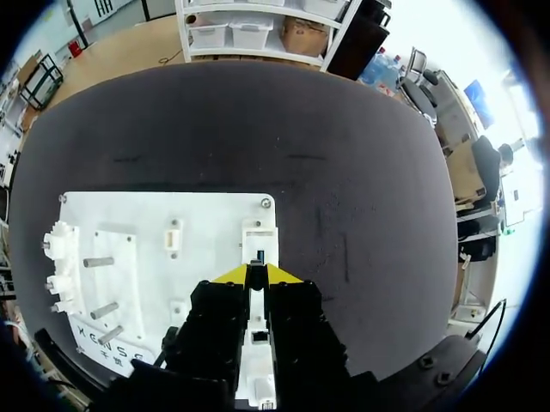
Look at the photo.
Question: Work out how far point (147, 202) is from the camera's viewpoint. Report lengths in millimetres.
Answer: Depth: 156 millimetres.

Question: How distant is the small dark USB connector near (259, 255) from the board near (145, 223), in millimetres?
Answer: roughly 116 millimetres

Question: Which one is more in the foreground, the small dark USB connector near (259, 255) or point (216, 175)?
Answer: The small dark USB connector near (259, 255) is closer to the camera.

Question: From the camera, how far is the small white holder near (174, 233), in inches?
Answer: The camera is 5.6 inches from the small white holder near (174, 233).

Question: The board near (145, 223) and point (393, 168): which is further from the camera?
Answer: The more distant is point (393, 168).

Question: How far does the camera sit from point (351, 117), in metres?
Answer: Estimated at 0.230 metres.

